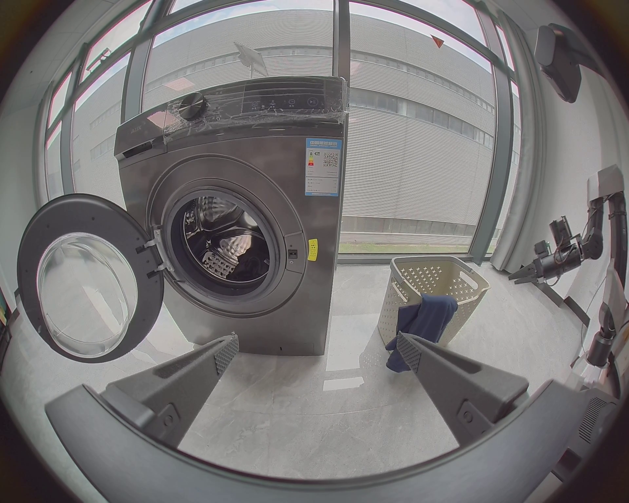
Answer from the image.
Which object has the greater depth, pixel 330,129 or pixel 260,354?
Pixel 260,354.

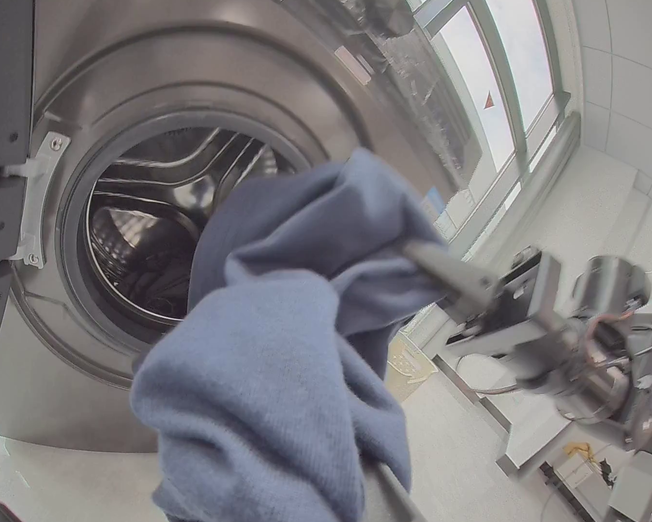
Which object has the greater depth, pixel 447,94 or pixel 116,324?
Pixel 447,94.

